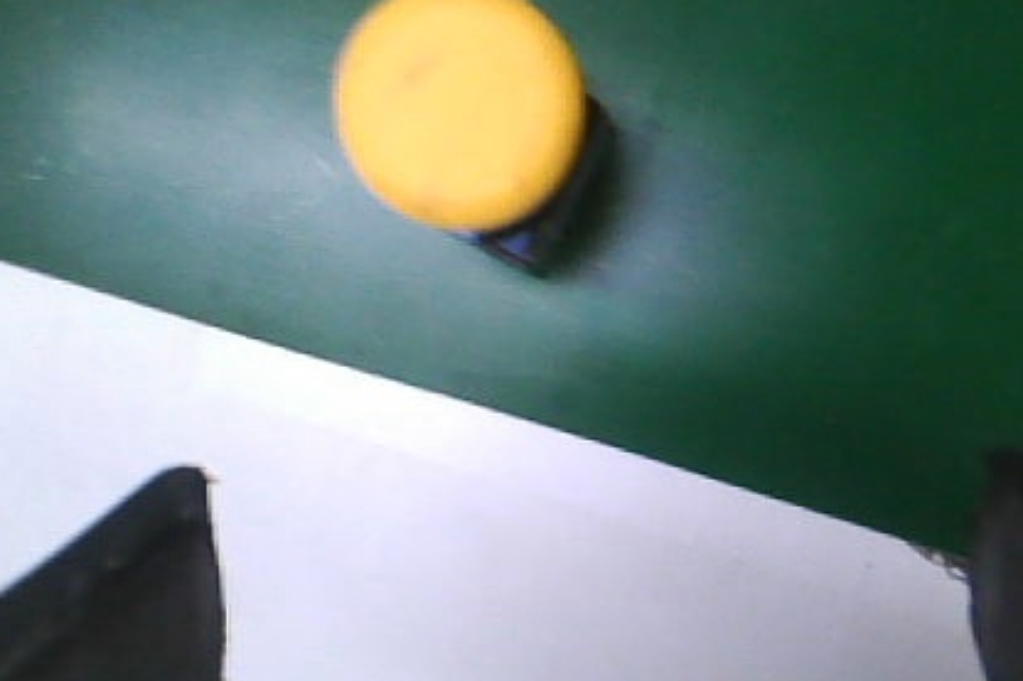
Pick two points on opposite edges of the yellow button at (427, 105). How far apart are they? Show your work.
Actual span ≈ 3.5 cm
Edge pixels: (335, 105), (584, 105)
Span in the image = 584 - 335 = 249 px
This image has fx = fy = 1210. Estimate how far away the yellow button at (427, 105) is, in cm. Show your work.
Depth = focal length · actual span / span in the image = 1210 · 3.5 / 249 = 17.0 cm
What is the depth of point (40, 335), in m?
0.330
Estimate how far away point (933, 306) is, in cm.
24.9
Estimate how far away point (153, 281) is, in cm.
25.8
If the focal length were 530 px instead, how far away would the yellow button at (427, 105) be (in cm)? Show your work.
Depth = focal length · actual span / span in the image = 530 · 3.5 / 249 = 7.4 cm
